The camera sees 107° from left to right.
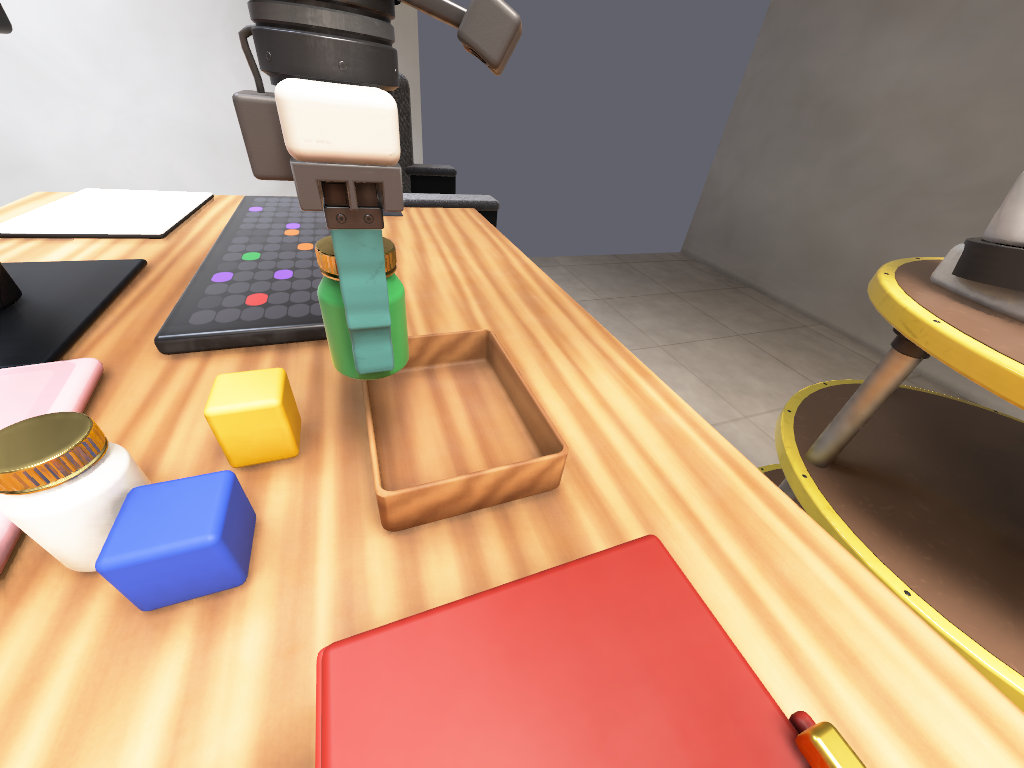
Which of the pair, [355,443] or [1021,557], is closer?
[355,443]

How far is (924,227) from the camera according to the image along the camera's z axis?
6.689 ft

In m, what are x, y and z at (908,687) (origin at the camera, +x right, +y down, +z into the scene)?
(0.264, 0.202, 0.255)

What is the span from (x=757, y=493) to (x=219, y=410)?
1.588 ft

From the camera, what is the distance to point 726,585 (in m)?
0.30

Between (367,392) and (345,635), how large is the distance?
0.20 m

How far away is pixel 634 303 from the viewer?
99.99 inches

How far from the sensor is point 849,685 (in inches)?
9.94

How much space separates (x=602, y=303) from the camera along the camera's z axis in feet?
8.17

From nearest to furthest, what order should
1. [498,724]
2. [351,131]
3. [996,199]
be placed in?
[498,724] < [351,131] < [996,199]

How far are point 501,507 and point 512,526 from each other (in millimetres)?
20

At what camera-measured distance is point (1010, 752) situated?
23.2cm

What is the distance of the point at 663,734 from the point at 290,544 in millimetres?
269

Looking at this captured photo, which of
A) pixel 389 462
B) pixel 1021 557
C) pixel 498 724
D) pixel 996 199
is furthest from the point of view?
pixel 996 199

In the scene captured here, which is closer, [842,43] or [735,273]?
[842,43]

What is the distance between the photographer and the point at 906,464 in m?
0.53

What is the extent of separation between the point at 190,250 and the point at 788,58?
3.56 meters

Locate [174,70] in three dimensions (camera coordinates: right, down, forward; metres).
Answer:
(-1.455, -1.352, 1.653)

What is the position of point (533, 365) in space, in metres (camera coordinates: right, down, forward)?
(0.029, -0.025, 0.516)

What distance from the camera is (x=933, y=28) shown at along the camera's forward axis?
75.08 inches

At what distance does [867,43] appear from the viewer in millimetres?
2145

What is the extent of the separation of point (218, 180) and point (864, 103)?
354.7 cm

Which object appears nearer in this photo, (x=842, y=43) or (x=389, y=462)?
(x=389, y=462)
